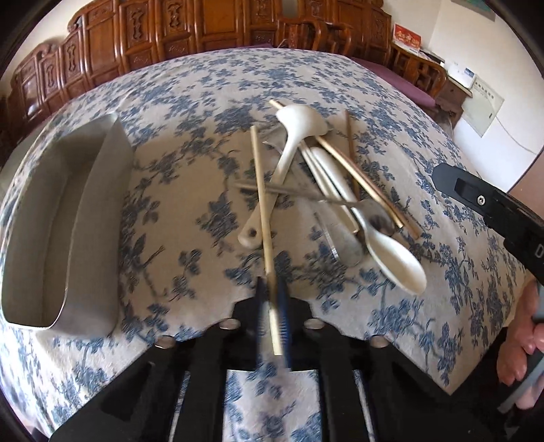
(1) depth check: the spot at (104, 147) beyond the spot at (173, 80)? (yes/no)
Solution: No.
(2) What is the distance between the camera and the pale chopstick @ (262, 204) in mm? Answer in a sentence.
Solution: The pale chopstick @ (262, 204) appears at a camera distance of 152 mm.
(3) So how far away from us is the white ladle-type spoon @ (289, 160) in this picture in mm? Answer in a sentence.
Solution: The depth of the white ladle-type spoon @ (289, 160) is 177 mm.
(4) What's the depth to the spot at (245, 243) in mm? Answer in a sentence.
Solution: The depth of the spot at (245, 243) is 143 mm.
